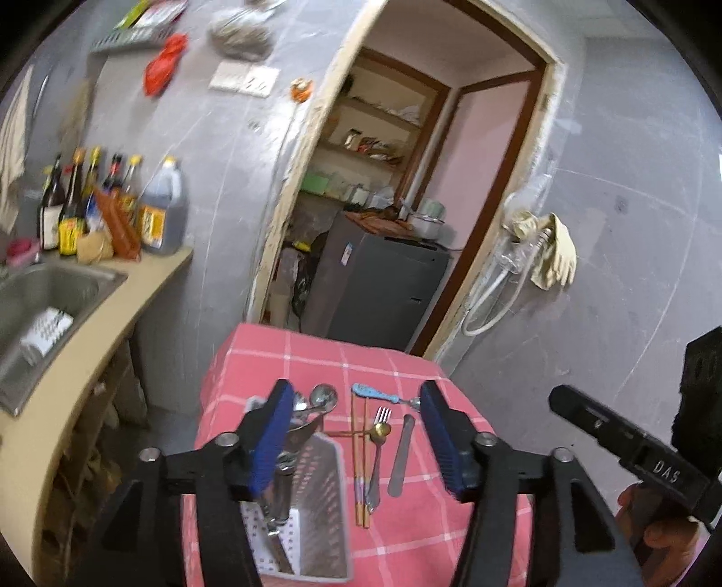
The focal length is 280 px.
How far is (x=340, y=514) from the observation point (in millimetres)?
153

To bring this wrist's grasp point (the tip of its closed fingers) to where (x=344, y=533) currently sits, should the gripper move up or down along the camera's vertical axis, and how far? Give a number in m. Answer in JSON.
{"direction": "down", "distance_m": 0.103}

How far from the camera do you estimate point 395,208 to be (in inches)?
58.22

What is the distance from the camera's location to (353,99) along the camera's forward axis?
1.532 metres

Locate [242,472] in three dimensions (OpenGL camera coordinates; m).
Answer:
(-0.034, -0.046, -0.067)

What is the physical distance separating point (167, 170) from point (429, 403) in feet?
2.433

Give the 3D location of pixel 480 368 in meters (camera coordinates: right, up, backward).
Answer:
(0.481, -0.206, -0.992)

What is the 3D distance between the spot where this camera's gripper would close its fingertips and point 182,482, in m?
0.089

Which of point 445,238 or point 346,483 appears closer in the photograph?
point 346,483

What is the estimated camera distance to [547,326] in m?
0.745

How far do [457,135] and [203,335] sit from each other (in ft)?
5.915

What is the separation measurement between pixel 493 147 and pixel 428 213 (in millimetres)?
550

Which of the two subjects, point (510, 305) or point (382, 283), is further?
point (382, 283)

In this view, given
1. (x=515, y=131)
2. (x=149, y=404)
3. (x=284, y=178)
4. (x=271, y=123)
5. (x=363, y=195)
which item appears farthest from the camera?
(x=363, y=195)

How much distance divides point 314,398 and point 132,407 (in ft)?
2.955

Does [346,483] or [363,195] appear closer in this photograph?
[346,483]

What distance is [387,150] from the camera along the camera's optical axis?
179.7 centimetres

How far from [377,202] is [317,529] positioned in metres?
1.953

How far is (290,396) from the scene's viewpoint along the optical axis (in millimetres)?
113

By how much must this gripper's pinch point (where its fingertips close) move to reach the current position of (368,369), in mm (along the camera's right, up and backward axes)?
(21, -63, -367)

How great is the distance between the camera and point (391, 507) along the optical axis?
0.286 m

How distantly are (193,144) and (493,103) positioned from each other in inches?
61.13

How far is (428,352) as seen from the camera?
3.666ft

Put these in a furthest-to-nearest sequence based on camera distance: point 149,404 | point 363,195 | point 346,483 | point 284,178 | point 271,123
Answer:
point 363,195 → point 149,404 → point 284,178 → point 271,123 → point 346,483

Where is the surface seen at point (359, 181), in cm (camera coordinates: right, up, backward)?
(2.3, 100.4, -192.7)

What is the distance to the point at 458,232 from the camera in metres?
1.339

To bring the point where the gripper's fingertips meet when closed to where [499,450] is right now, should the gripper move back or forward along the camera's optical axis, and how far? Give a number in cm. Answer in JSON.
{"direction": "back", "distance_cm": 6.3}
